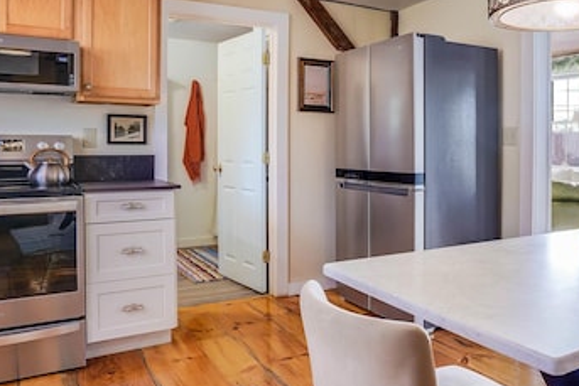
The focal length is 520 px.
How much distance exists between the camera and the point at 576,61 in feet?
20.1

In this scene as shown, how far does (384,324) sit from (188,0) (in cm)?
312

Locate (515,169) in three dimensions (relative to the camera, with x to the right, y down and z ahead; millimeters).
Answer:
(1446, -150, 3180)

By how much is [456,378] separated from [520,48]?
7.76 feet

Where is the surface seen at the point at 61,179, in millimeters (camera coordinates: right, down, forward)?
(-1194, -85, 2986)

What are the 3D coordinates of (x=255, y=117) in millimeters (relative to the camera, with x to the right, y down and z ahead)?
(-241, -588, 4032)

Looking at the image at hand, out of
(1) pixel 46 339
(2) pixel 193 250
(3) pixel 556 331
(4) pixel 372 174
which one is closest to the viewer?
(3) pixel 556 331

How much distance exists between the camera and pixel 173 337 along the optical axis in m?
3.28

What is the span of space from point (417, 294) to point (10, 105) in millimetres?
2749

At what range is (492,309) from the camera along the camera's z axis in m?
1.13

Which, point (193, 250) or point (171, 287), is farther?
point (193, 250)

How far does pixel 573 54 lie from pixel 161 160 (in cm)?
530

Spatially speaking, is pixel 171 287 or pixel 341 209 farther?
pixel 341 209

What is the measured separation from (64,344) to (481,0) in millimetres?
3181

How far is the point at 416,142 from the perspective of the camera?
302 cm

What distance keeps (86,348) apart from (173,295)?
484 millimetres

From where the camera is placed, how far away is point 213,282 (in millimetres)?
4515

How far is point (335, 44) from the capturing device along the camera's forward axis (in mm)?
3927

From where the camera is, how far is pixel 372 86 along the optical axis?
3.39 metres

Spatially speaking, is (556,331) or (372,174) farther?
(372,174)

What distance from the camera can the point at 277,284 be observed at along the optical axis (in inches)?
156

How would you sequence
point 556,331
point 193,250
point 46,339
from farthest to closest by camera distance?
point 193,250 → point 46,339 → point 556,331

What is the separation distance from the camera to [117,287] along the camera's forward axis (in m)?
3.01
